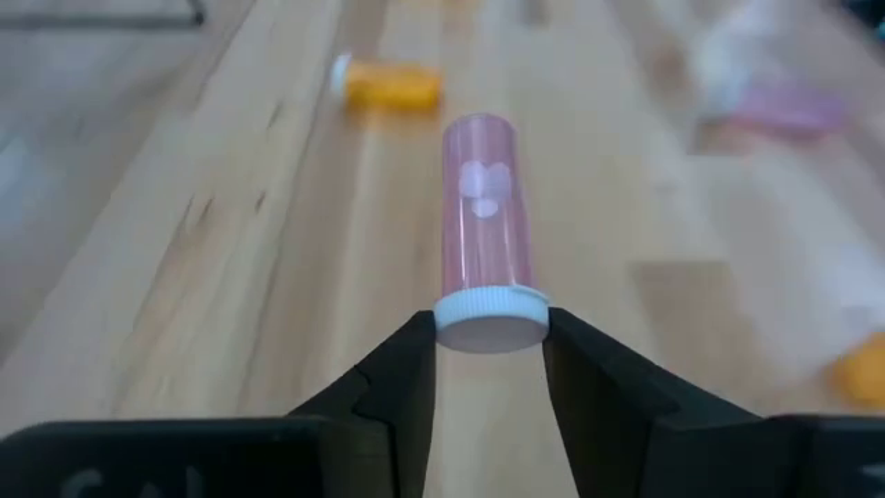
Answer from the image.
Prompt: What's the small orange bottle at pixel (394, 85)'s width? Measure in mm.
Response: 26 millimeters.

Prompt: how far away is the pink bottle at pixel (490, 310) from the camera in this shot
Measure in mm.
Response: 92 millimeters.

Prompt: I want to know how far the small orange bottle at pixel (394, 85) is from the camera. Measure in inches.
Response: 10.7 inches.

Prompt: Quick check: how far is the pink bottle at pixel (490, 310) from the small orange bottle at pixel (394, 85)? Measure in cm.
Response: 21.6 centimeters.

